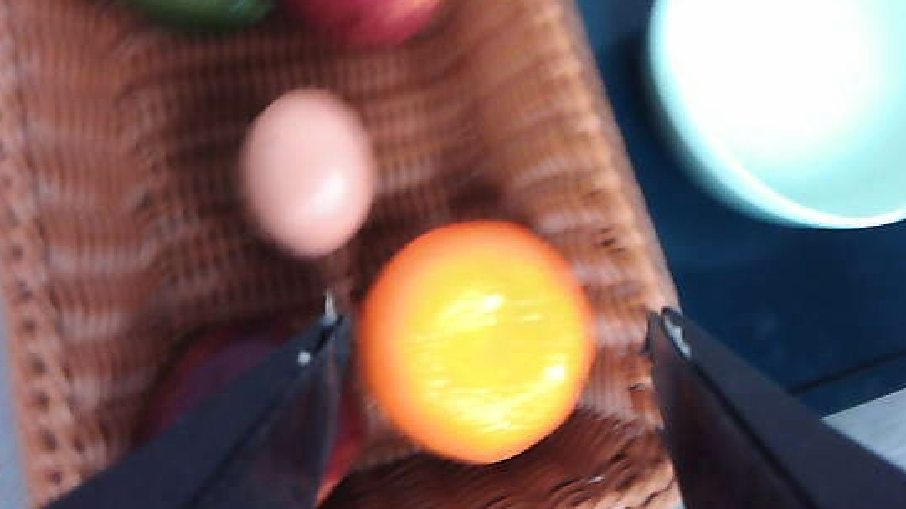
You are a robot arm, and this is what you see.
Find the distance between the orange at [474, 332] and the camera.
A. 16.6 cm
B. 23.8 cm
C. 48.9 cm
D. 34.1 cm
B.
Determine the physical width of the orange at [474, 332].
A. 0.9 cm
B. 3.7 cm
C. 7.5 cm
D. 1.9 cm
C.
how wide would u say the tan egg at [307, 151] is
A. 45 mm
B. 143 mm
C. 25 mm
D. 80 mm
A.
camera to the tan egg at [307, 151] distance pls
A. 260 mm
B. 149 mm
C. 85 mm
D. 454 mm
A.
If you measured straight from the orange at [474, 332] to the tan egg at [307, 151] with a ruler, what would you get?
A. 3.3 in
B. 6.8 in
A.
